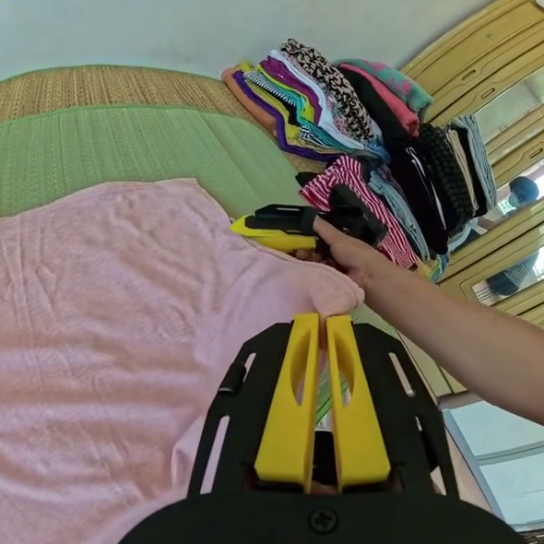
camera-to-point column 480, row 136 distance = 85.2 cm.
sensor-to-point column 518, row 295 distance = 104.6 cm.
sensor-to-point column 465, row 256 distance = 124.6 cm.
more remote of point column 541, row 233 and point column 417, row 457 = Point column 541, row 233.
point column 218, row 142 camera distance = 66.1 cm.
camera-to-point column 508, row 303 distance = 109.3 cm.
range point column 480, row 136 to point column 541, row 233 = 64.6 cm.
